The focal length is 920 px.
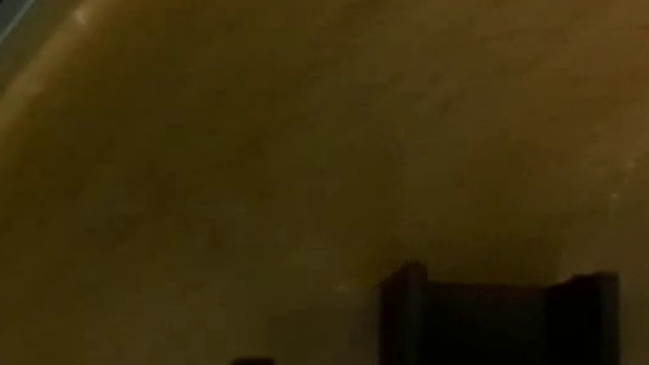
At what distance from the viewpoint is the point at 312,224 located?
16.5cm

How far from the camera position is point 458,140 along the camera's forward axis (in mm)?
154

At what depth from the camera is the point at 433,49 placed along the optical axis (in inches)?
5.61

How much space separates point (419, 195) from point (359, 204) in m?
0.011

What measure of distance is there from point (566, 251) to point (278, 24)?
7.1cm

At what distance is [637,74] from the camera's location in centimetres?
14.6

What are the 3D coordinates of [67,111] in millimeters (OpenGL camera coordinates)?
(-40, 11, -148)

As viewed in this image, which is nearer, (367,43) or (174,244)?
(367,43)

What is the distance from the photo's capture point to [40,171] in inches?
6.10

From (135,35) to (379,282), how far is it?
0.216 ft

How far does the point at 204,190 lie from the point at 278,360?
0.047m

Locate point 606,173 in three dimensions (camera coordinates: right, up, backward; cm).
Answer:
(4.9, 0.2, -15.9)

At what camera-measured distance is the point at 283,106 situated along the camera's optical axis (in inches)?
5.85

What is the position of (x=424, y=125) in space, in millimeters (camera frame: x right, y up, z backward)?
(16, 9, -151)

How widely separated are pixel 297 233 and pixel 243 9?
0.147 feet

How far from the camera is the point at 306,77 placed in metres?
0.145

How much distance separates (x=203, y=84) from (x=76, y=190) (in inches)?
1.22

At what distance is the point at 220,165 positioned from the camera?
0.155 metres

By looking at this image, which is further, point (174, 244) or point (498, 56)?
point (174, 244)

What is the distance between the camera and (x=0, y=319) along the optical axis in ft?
0.579
